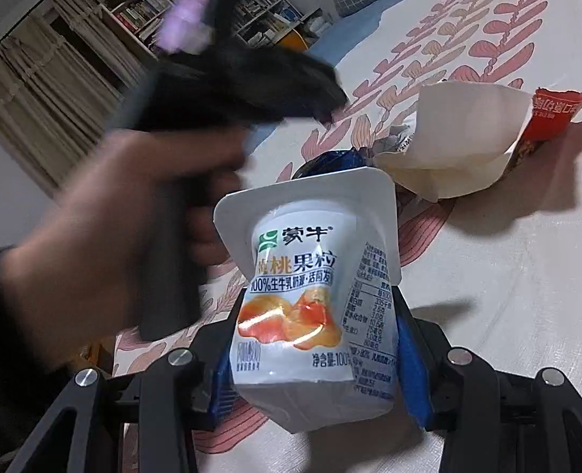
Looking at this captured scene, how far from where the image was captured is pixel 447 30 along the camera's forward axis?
41.2cm

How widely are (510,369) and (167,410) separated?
99 mm

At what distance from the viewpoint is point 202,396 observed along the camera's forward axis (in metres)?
0.072

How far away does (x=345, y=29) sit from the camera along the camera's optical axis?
48.20 inches

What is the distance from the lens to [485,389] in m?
0.060

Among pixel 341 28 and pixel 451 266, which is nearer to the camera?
pixel 451 266

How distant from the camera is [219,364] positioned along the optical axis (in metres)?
0.082

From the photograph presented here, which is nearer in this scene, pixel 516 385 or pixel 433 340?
pixel 516 385

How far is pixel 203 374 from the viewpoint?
8.0 centimetres

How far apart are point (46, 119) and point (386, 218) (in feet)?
8.630

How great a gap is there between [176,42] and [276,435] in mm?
187

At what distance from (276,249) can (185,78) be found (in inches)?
3.70

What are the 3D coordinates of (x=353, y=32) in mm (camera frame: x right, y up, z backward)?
(218, 748, -1031)

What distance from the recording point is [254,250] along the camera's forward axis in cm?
10.8

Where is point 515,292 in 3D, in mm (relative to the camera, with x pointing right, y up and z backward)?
(81, -22, -99)

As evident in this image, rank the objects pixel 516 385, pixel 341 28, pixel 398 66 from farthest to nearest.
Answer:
pixel 341 28
pixel 398 66
pixel 516 385

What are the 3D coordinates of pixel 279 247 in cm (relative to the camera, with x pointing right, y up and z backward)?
(-0.3, -0.3, -9.6)

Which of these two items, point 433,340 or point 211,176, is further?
point 211,176

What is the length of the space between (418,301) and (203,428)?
4.03 inches

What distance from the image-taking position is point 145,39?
1825mm

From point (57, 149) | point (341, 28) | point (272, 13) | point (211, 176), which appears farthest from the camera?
point (272, 13)

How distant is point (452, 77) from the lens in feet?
0.970

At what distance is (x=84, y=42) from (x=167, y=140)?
263.7 cm
